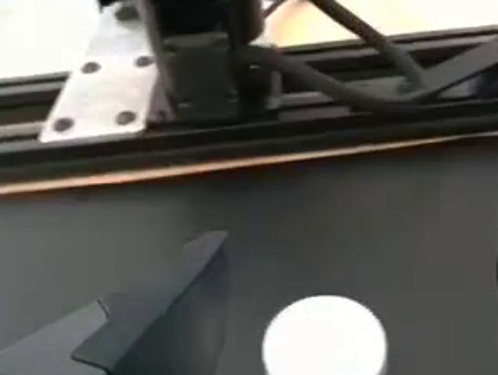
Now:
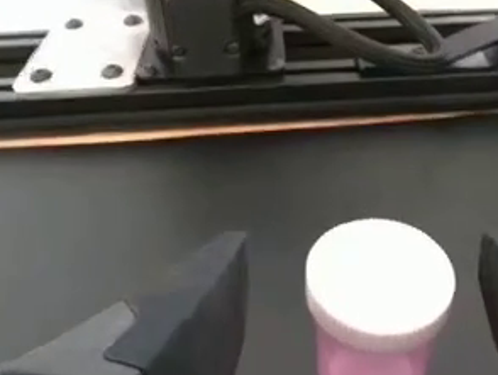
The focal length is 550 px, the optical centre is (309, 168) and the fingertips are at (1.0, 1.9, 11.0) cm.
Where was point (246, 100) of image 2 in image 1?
[248, 137]
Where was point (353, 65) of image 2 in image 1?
[345, 98]
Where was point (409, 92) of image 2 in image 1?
[398, 122]
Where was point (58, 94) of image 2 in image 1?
[78, 141]
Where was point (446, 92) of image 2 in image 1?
[434, 120]
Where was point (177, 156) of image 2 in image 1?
[189, 191]
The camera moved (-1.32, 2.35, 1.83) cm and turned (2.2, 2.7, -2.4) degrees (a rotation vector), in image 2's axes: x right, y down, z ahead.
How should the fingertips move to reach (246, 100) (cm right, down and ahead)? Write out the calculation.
Match in image 1: (248, 137)
Lens distortion: small
Corrected for the turn = (248, 137) rotated by (-2.2, -2.7, 2.4) degrees = (223, 155)
Disparity in y = 155 - 100 = 55 px
Pixels from centre = 155 - 168 = -13 px
Depth = (focal length × move down - pixels from centre × move ahead) / disparity = (550 × 2.35 - (-13) × 1.83) / 55 = (1292.5 - (-23.79)) / 55 = 1316.29 / 55 = 23.9 cm
Right of the camera = (x - centre x) × depth / focal length = (246 - 309) × 23.9 / 550 = -2.7 cm
Down from the camera = (y - centre y) × depth / focal length = (100 - 168) × 23.9 / 550 = -3.0 cm
Offset = (right, down, depth) - fingertips = (-2.7, -3.0, 23.9) - (1.0, 1.9, 11.0) = (-3.7, -4.9, 12.9) cm
Between the fingers? no
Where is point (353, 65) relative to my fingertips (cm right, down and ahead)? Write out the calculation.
Match in image 1: (345, 98)
Lens distortion: small
Corrected for the turn = (345, 98) rotated by (-2.2, -2.7, 2.4) degrees = (321, 121)
Disparity in y = 121 - 65 = 56 px
Pixels from centre = 121 - 168 = -47 px
Depth = (focal length × move down - pixels from centre × move ahead) / disparity = (550 × 2.35 - (-47) × 1.83) / 56 = (1292.5 - (-86.01)) / 56 = 1378.51 / 56 = 24.6 cm
Right of the camera = (x - centre x) × depth / focal length = (353 - 309) × 24.6 / 550 = 2.0 cm
Down from the camera = (y - centre y) × depth / focal length = (65 - 168) × 24.6 / 550 = -4.6 cm
Offset = (right, down, depth) - fingertips = (2.0, -4.6, 24.6) - (1.0, 1.9, 11.0) = (1.0, -6.5, 13.6) cm
Between the fingers? no
